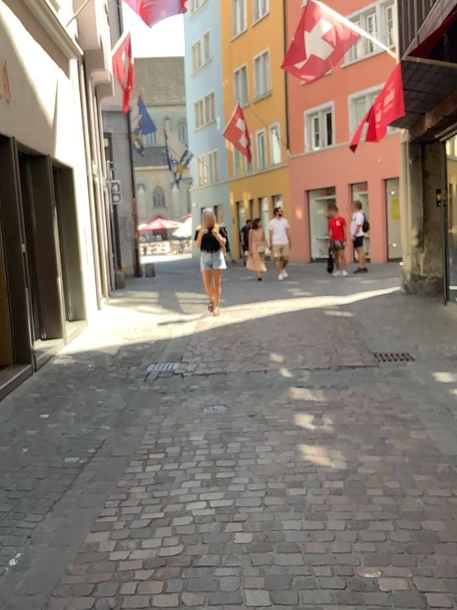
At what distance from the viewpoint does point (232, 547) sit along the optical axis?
10.5ft

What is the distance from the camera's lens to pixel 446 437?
466 cm

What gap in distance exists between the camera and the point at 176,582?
2.91m

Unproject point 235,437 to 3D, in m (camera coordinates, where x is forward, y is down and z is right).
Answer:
(4.87, 0.86, 0.05)

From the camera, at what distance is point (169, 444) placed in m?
4.80

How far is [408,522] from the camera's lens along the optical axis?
3.41 m

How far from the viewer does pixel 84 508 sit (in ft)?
12.4

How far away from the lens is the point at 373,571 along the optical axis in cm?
293

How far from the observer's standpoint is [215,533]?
3365 millimetres

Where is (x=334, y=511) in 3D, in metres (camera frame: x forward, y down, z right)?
(3.55, 0.97, 0.49)

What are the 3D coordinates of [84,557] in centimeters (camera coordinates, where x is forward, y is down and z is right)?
(318, 107, -61)

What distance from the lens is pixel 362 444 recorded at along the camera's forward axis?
4586 millimetres
